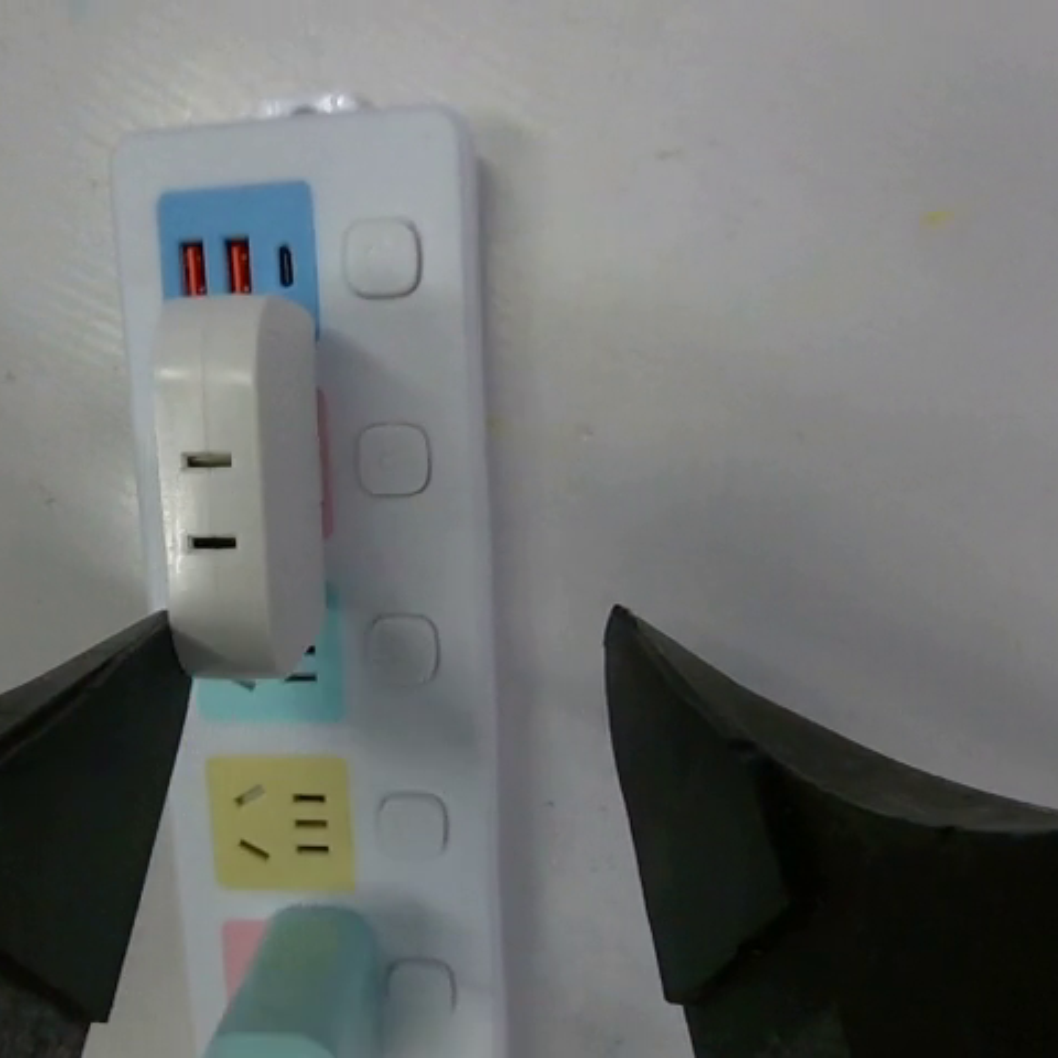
Where along the depth axis is the white charger at <234, 358>, counting from the camera, in mm? ~137 mm
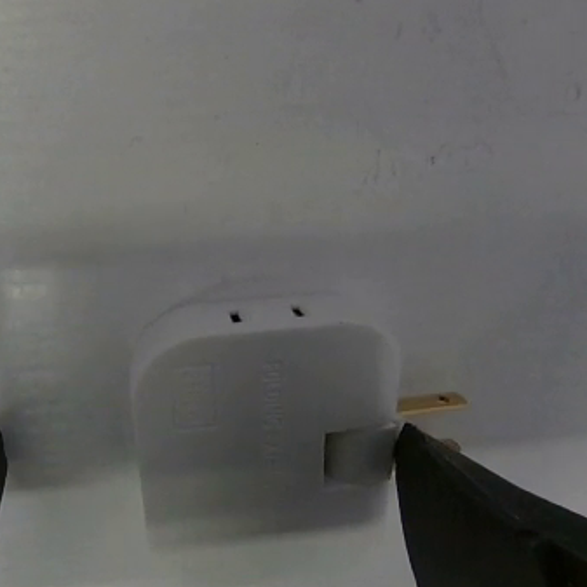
Where along the depth axis is the white charger, counting from the camera, in mm? ~136 mm
